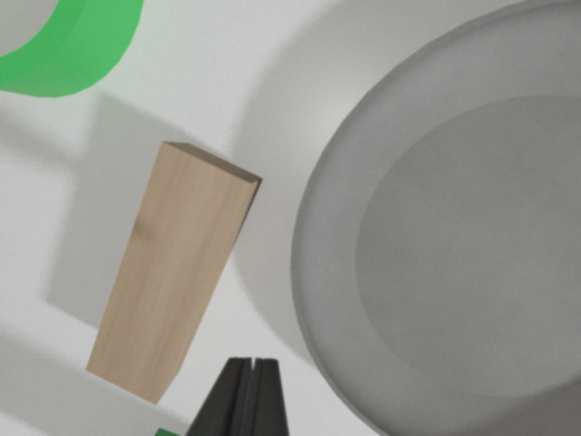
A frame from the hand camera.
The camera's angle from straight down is 14°.
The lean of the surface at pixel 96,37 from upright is 0°.
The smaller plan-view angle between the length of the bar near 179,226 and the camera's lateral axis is 65°.
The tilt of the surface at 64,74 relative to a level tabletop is 90°.
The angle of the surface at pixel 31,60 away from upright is 90°.
